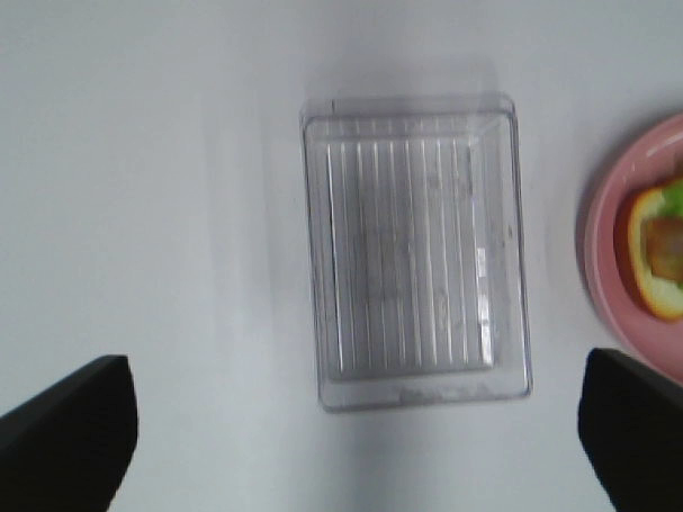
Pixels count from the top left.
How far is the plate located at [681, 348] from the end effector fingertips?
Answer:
The gap from the gripper tips to the plate located at [681, 348] is around 36.4 centimeters.
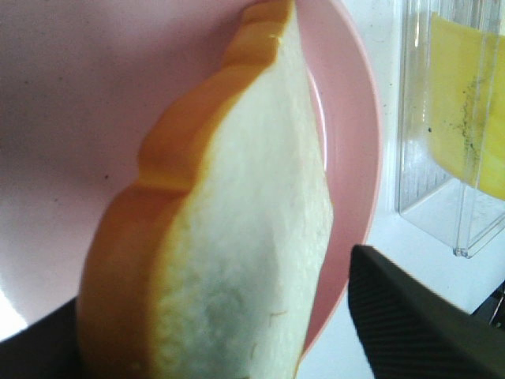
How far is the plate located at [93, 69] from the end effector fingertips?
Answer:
The gap from the gripper tips to the plate located at [93, 69] is around 8.2 centimeters.
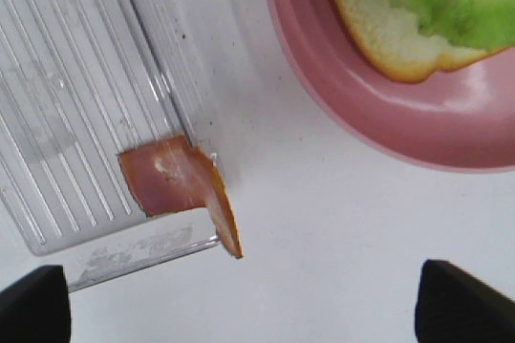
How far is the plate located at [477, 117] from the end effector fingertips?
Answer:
The gap from the gripper tips to the plate located at [477, 117] is around 18.8 centimeters.
